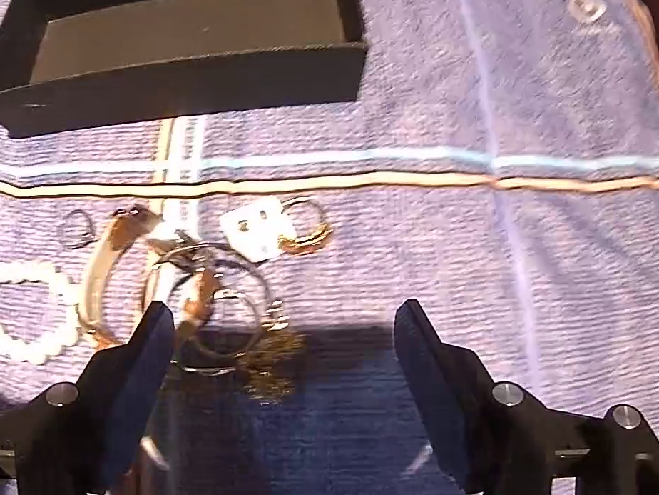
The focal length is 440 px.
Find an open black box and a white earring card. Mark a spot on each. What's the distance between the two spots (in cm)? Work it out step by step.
Open black box: pixel (184, 32), depth ≈ 23.8 cm
White earring card: pixel (259, 228), depth ≈ 18.6 cm
Offset across the image ≈ 11.8 cm
Depth offset = 23.8 − 18.6 = 5.2 cm
Distance = √(offset across the image² + depth offset²) = √(11.8² + 5.2²) = 12.9 cm
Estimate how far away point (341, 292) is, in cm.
17.3
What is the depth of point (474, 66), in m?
0.21
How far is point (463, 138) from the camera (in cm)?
19.8
